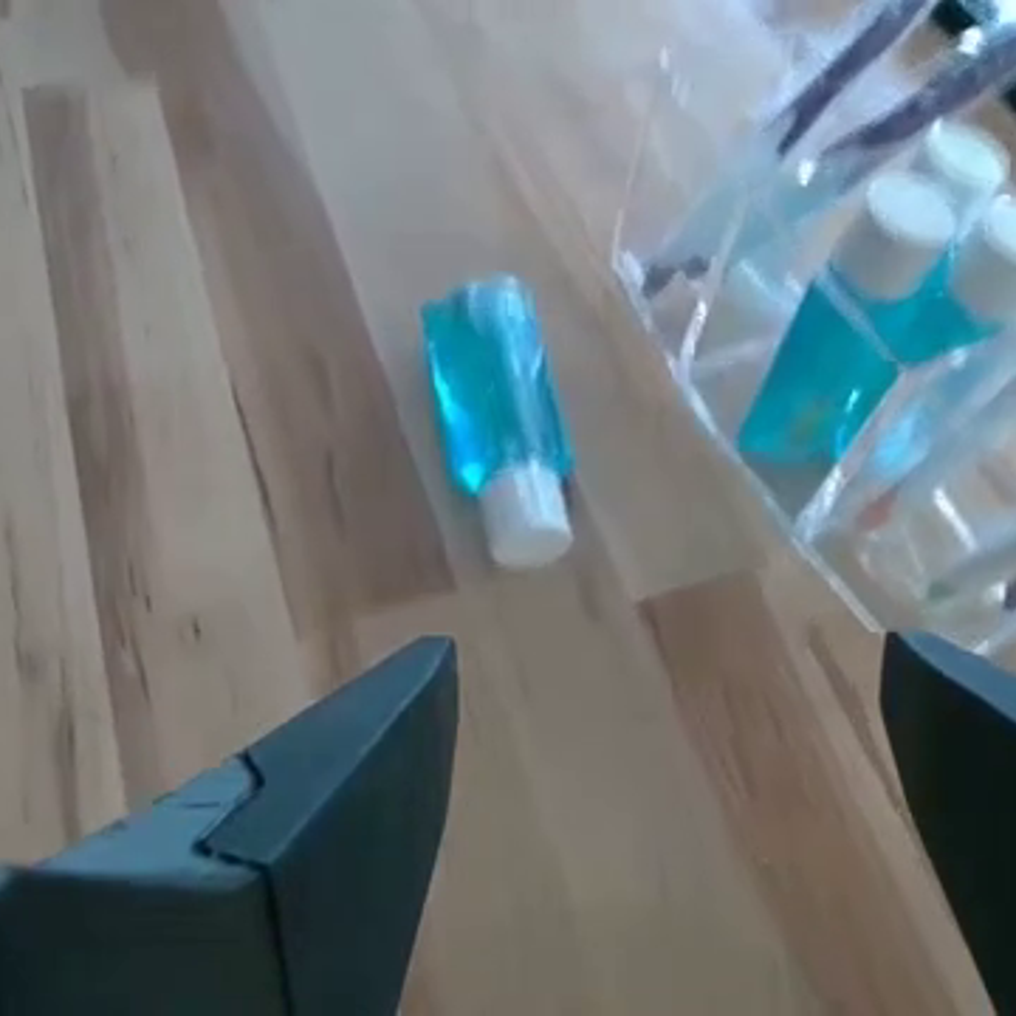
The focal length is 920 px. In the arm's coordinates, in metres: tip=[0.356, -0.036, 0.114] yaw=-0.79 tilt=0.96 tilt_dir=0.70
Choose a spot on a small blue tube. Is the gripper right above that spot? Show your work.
Small blue tube: pixel (498, 421)
Going straight down, the gripper lands at: (578, 886)
Gap right in the image ≈ -0.027 m
Gap up in the image ≈ 0.116 m
Image right, in the arm's axes = (cos(yaw), sin(yaw)) = (cos(-0.79), sin(-0.79)) = (0.704, -0.710)
Image up, in the arm's axes = (-sin(yaw), cos(yaw)) = (0.710, 0.704)
Move = gap right · image right + gap up · image up = -0.027 · (0.704, -0.710) + 0.116 · (0.710, 0.704) = (0.063, 0.101) m
Target = tip + move = (0.356, -0.036) + (0.063, 0.101) = (0.419, 0.065) m
Length of the move = √(0.063² + 0.101²) = 0.119 m
Lined up (within 0.02 m)? 0.119 ≥ 0.02, so no
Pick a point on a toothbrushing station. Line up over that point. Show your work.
Toothbrushing station: pixel (1006, 311)
Going straight down, the gripper lands at: (578, 886)
Gap right in the image ≈ 0.089 m
Gap up in the image ≈ 0.111 m
Image right, in the arm's axes = (cos(yaw), sin(yaw)) = (cos(-0.79), sin(-0.79)) = (0.704, -0.710)
Image up, in the arm's axes = (-sin(yaw), cos(yaw)) = (0.710, 0.704)
Move = gap right · image right + gap up · image up = 0.089 · (0.704, -0.710) + 0.111 · (0.710, 0.704) = (0.141, 0.015) m
Target = tip + move = (0.356, -0.036) + (0.141, 0.015) = (0.497, -0.021) m
Length of the move = √(0.141² + 0.015²) = 0.142 m
Already lined up (within 0.02 m)? 0.142 ≥ 0.02, so no
